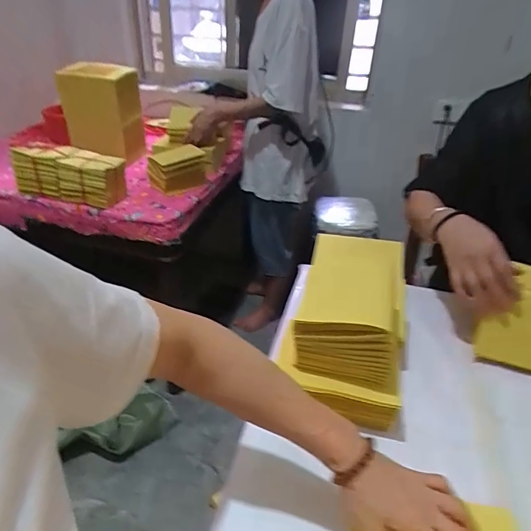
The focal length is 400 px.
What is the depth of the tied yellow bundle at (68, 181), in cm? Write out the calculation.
Endpoints: (11, 163), (126, 185)
True size ~ 35.5 cm
Size in the image = sqrt((126 - 11)**2 + (185 - 163)**2) = 117 px
Distance from the camera = focal length * true size / size in the image = 400 * 35.5 / 117 = 121.4 cm
